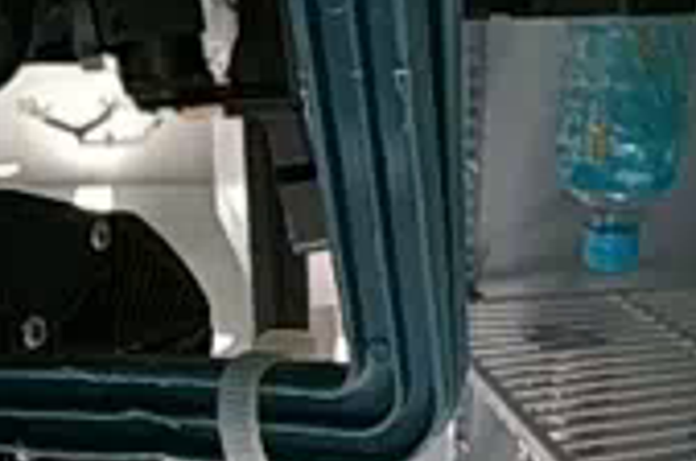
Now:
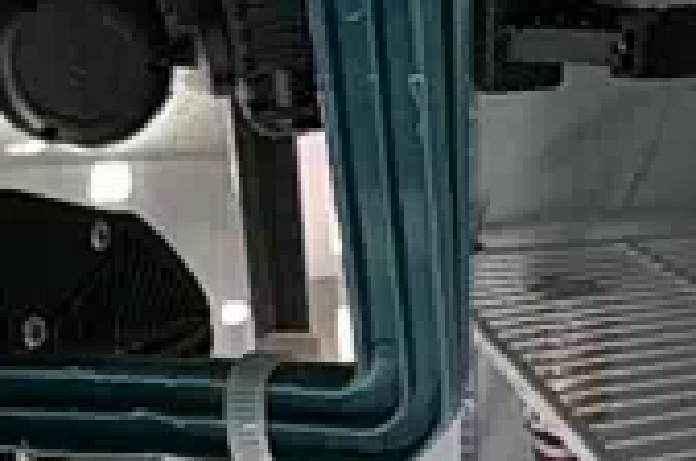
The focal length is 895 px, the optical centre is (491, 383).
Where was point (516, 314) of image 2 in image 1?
[514, 364]
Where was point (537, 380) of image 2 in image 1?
[535, 429]
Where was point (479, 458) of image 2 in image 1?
out of view
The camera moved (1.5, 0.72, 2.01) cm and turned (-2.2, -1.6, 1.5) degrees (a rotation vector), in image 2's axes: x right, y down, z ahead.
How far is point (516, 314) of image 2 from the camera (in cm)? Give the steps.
Match in image 1: (514, 364)
Lens distortion: small
With the camera's turn undone = (514, 364) rotated by (2.2, 1.6, -1.5) degrees = (538, 329)
Shift in x = 538 - 516 = 22 px
Pixels from centre = 538 - 491 = 47 px
Depth = (focal length * move right - pixels from centre * move ahead) / shift = (895 * 1.5 - 47 * 2.01) / 22 = (1342.5 - 94.47) / 22 = 1248.03 / 22 = 56.7 cm
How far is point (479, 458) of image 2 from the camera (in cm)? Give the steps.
Match in image 1: out of view, so can't triangulate
Depth by eye: about 70.0 cm
